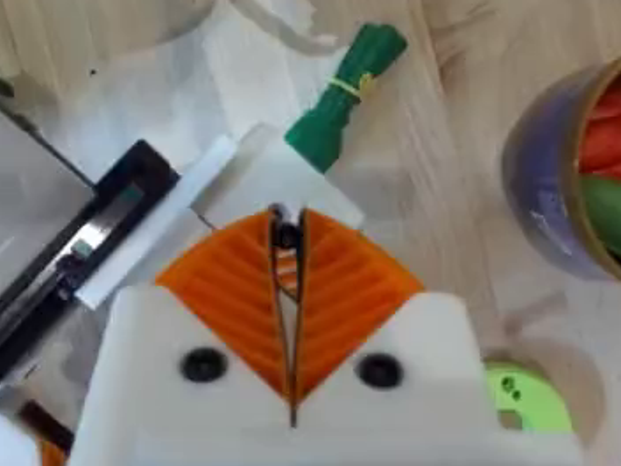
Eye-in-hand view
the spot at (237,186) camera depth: 22.6 cm
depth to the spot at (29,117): 38.2 cm
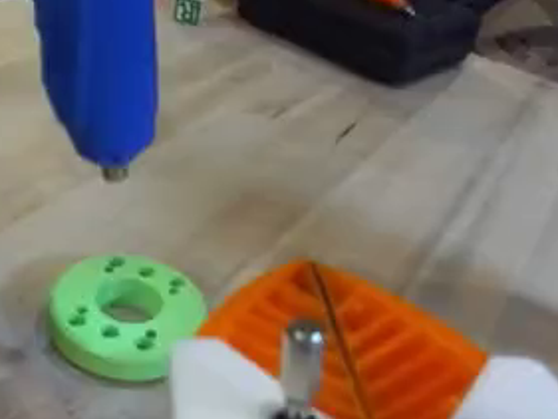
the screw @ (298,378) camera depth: 12.0 cm
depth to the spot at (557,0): 155.0 cm
